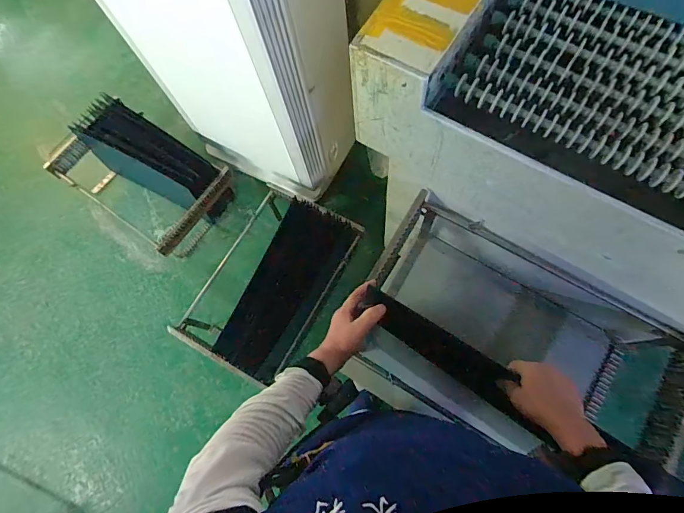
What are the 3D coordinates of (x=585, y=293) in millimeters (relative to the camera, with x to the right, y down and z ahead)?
(554, 83, 870)

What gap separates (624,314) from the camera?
0.849 metres

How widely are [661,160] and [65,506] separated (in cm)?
212.5

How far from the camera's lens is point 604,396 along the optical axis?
99.5 cm

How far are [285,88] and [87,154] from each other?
1.268 meters

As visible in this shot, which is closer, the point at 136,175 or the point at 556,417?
the point at 556,417

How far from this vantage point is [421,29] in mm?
627

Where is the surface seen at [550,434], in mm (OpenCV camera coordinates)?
(293, 249, 537)

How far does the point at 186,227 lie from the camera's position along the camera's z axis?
175.4cm

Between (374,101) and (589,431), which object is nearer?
(589,431)

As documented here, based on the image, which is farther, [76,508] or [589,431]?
[76,508]

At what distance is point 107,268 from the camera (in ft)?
5.858

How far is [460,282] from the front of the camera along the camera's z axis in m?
1.110

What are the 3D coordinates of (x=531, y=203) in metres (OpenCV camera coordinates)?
(0.354, -0.099, 0.715)

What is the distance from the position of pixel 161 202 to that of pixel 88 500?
4.184ft

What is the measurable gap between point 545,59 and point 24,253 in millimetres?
2239

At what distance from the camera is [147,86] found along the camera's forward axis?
213.6 cm

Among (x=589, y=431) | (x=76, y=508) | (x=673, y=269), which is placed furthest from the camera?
(x=76, y=508)

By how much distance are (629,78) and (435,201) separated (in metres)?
0.427

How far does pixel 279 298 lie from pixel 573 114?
3.740 feet

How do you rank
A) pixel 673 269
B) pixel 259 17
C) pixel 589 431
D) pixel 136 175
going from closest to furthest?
pixel 589 431 < pixel 673 269 < pixel 259 17 < pixel 136 175

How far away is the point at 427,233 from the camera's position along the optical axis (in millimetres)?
1100

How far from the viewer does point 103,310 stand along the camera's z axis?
67.87 inches
